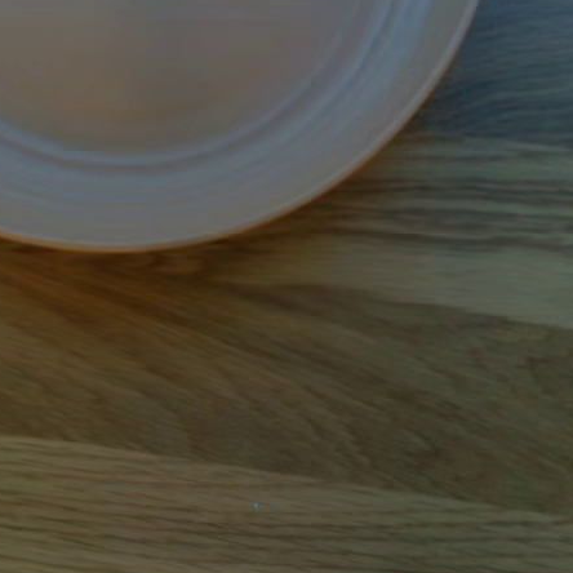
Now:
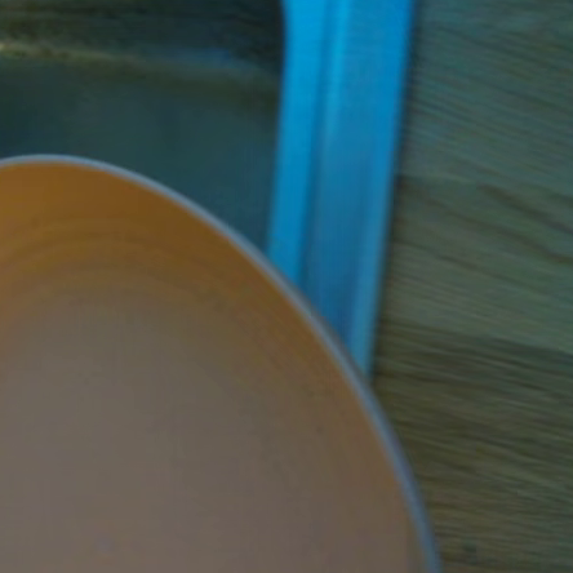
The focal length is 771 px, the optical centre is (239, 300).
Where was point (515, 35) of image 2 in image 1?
out of view
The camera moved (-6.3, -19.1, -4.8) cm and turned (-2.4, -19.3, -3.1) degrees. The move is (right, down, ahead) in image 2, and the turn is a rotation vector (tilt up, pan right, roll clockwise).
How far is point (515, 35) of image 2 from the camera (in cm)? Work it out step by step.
Match in image 1: out of view, so can't triangulate
Depth by eye ≈ 28.4 cm
